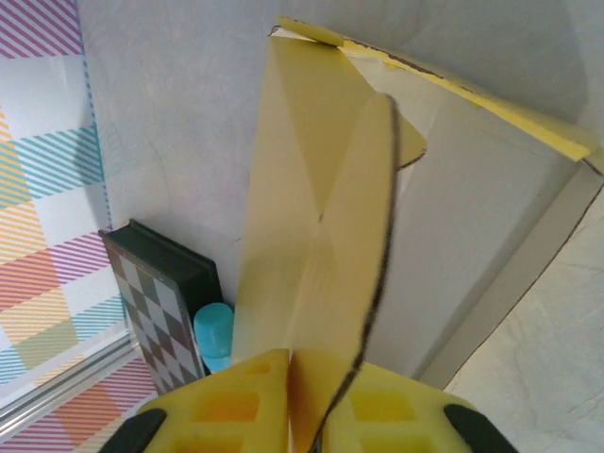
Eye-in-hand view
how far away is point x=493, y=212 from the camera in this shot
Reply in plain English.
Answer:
The camera is 16.5 centimeters from point x=493, y=212.
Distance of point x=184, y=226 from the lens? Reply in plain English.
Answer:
It's about 37.8 centimeters away.
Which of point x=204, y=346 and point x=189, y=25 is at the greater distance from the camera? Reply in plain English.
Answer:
Point x=204, y=346 is the more distant one.
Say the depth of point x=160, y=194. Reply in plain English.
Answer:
That's 38.9 centimeters.
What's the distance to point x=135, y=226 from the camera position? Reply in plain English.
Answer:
45.6 centimeters.
